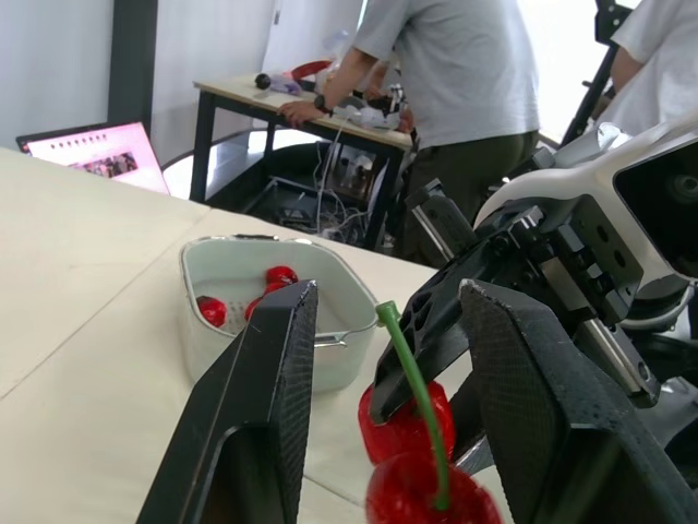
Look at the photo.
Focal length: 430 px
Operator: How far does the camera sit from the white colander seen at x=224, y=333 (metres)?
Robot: 0.282 m.
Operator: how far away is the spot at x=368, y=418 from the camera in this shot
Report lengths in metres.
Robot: 0.106 m.
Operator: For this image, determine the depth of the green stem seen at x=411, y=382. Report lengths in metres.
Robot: 0.098 m.
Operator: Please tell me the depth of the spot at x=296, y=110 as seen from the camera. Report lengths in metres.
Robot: 1.345 m.
